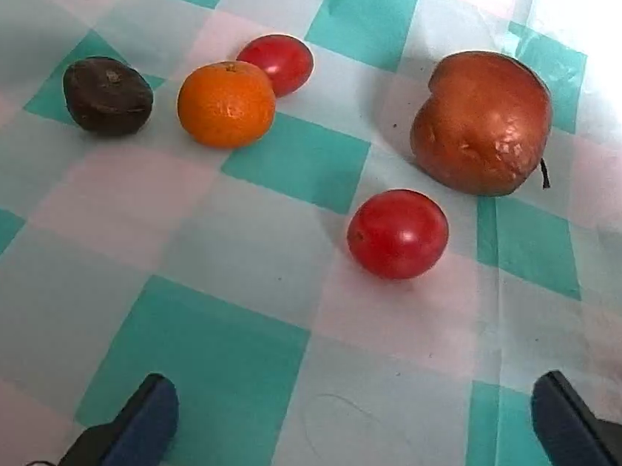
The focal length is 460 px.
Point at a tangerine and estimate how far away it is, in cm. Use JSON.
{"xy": [226, 103], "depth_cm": 16.8}
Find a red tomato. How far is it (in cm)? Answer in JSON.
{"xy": [396, 234], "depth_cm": 14.7}
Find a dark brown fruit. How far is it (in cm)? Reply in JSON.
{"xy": [108, 95], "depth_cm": 16.0}
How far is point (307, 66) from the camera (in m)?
0.215
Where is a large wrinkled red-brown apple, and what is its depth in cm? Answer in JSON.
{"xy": [480, 123], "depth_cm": 18.1}
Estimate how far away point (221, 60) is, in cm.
22.2
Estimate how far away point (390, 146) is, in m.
0.220
